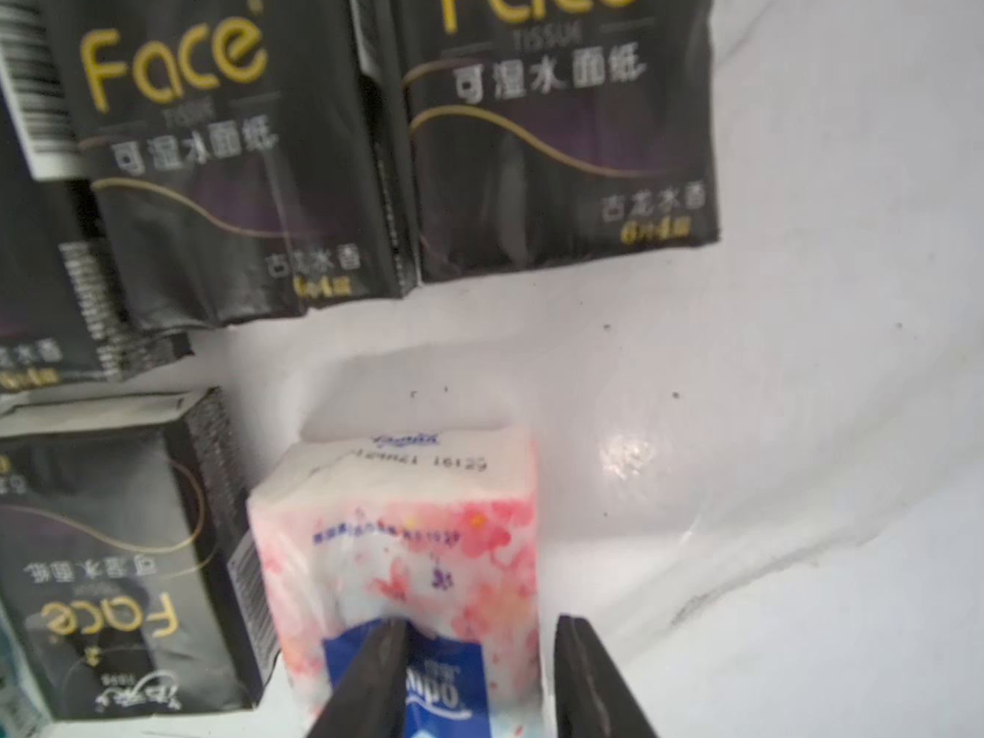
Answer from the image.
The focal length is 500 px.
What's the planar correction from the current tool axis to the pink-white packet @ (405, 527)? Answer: 1 centimetre to the left, then 3 centimetres up
